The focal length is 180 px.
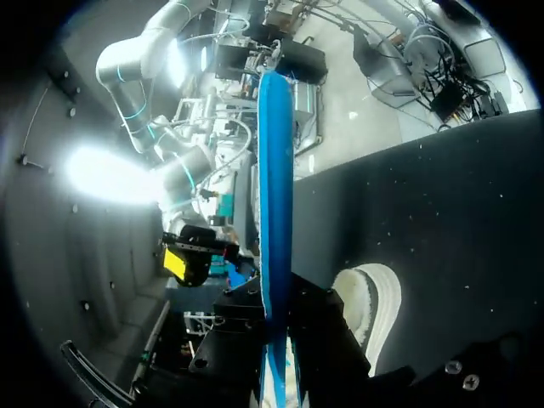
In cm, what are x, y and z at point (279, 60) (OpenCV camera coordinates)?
(1.7, -158.4, 142.6)

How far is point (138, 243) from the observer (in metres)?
3.567

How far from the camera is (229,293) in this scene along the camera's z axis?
0.270 ft

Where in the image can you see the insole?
(275, 170)

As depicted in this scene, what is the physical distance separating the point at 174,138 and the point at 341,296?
510 millimetres

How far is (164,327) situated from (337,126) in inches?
225.44

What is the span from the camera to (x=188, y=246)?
24.8cm

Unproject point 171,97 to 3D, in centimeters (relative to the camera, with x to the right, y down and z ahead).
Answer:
(-309.8, -327.3, 378.9)

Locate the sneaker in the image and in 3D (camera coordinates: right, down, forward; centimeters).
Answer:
[368,302], at (8.4, 8.5, 13.5)

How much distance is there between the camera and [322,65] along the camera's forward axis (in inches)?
59.31

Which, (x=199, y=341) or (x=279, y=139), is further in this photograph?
(x=199, y=341)

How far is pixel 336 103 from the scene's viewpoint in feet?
4.661

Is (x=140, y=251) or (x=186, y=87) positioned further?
(x=186, y=87)

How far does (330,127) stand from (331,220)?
1.537m

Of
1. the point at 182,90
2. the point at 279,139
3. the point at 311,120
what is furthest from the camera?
the point at 182,90

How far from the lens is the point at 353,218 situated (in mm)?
235

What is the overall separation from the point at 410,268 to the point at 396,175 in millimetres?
101

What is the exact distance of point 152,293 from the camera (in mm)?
3845

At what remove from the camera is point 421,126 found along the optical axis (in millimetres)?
597
